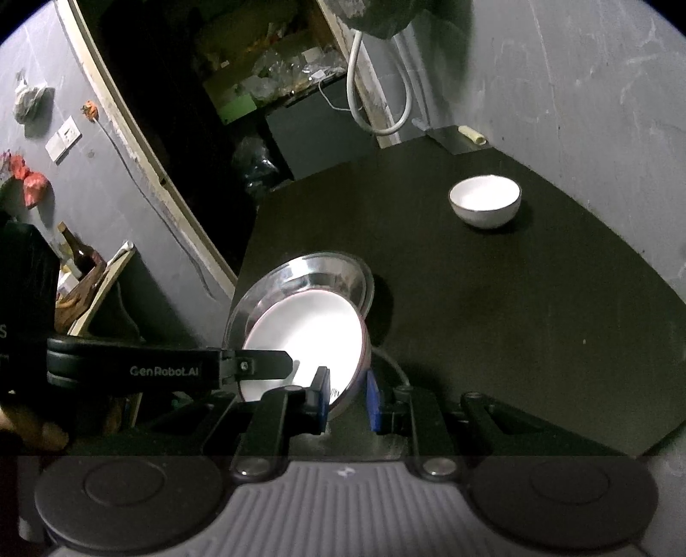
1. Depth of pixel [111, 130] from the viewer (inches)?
27.2 inches
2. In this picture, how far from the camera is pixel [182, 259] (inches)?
40.6 inches
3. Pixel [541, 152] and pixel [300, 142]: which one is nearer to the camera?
Pixel [541, 152]
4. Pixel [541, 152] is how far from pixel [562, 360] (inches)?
12.3 inches
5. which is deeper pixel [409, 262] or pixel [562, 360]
Pixel [409, 262]
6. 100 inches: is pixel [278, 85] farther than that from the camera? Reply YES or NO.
NO
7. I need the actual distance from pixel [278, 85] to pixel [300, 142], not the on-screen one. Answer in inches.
35.0 inches
